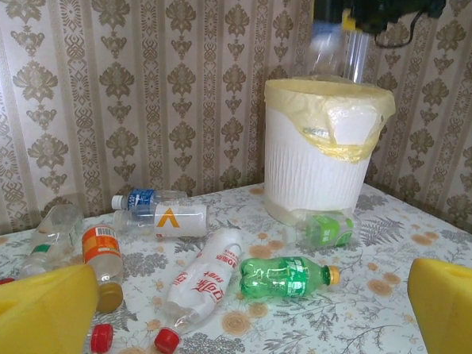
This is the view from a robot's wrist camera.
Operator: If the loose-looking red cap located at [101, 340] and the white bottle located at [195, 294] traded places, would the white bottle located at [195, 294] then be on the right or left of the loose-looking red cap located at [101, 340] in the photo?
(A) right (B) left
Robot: B
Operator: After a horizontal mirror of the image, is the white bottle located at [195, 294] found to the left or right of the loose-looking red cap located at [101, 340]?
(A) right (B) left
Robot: B
